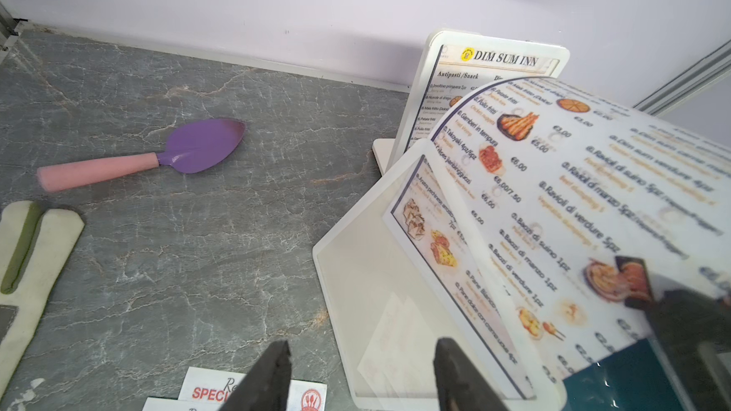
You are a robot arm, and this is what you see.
For the fingertips to be even with the purple trowel seen at [202, 143], the arm must advance 30 cm.
Depth-wise, along the approach, the Dim Sum menu seen at [607, 202] lies in front of the fingers by 5 cm.
The alignment correction needed for the Dim Sum menu seen at [607, 202] in the gripper's frame is 12 cm to the right and 3 cm up.
